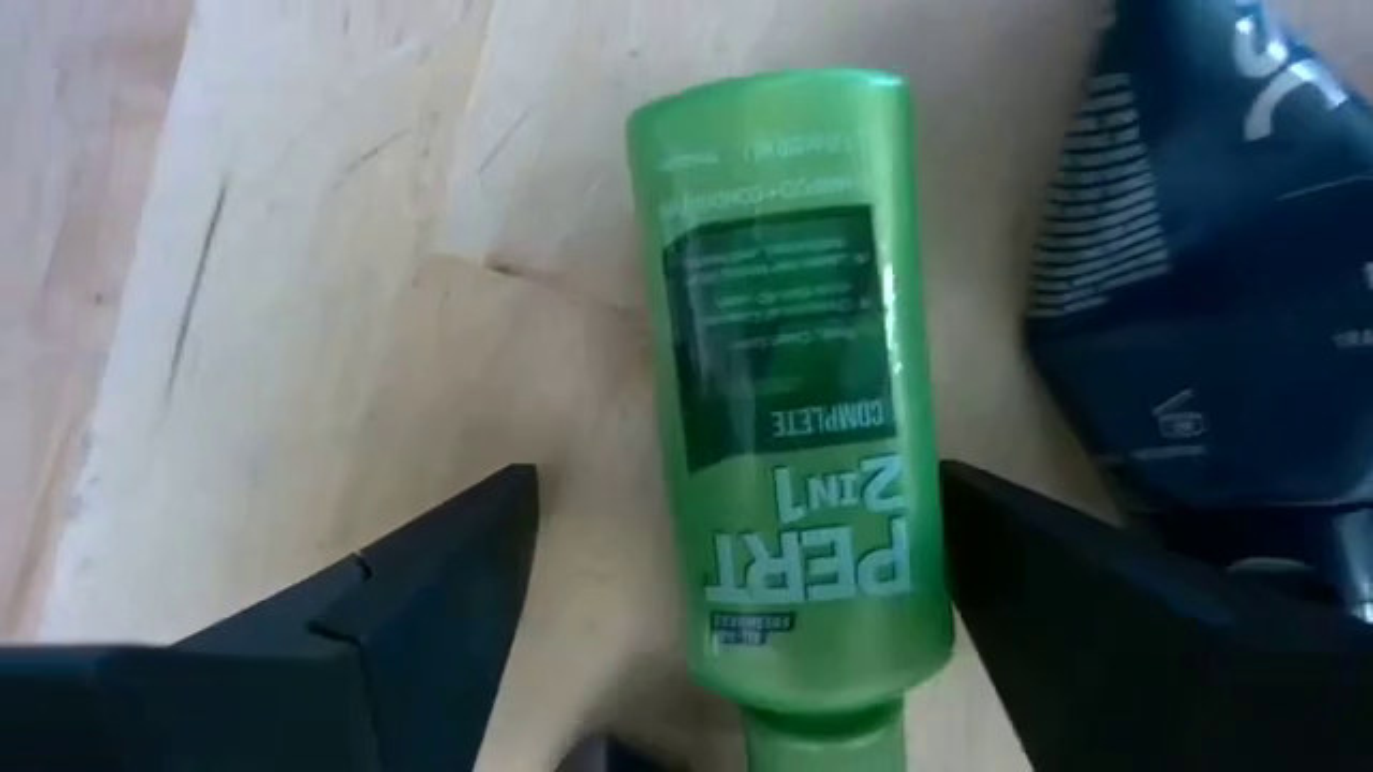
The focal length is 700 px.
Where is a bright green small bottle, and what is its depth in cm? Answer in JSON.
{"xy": [794, 367], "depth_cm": 8.2}
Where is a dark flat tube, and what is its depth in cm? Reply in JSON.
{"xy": [1223, 256], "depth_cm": 8.6}
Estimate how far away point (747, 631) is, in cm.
8.6
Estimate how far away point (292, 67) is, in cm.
10.9
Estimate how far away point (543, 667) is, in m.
0.113
